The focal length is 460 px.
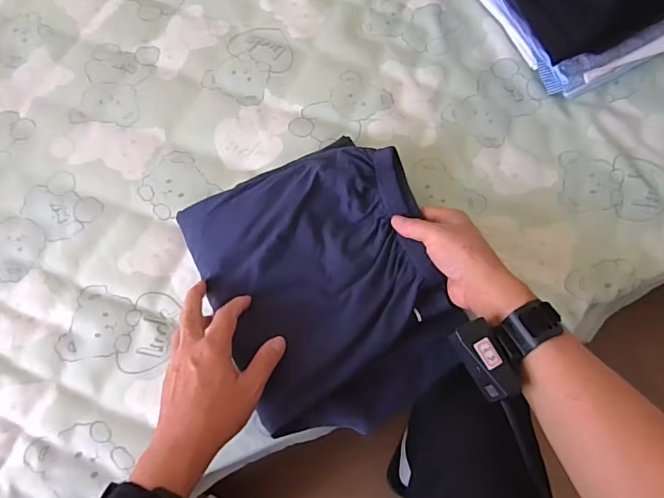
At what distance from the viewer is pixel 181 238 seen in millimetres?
566

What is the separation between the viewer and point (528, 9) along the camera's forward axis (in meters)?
0.56

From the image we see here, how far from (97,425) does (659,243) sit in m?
0.67

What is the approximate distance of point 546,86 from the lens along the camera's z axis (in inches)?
24.59

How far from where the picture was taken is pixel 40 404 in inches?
20.07

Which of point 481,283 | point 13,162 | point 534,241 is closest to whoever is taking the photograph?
point 481,283

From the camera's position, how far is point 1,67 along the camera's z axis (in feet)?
2.28

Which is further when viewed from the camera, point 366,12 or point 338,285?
point 366,12

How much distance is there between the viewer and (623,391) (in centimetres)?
33.9

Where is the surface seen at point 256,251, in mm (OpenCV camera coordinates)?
(-82, 3, 517)

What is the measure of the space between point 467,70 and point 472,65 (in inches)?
0.40

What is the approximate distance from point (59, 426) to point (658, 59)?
88.9cm

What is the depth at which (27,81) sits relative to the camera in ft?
2.23

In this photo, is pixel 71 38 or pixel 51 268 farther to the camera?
pixel 71 38

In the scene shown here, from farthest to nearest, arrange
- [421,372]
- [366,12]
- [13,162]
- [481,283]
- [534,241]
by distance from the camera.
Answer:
1. [366,12]
2. [13,162]
3. [534,241]
4. [421,372]
5. [481,283]

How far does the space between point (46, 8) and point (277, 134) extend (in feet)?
1.42

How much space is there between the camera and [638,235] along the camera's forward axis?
0.55 metres

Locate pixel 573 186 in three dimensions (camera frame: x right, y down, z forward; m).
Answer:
(0.308, -0.079, 0.572)

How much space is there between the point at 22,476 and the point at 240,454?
0.712ft

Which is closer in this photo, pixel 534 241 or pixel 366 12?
pixel 534 241

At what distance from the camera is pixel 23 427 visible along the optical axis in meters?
0.50

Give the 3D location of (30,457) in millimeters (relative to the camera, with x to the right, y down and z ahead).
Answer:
(-306, 212, 490)

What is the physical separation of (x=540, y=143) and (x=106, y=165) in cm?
56.9
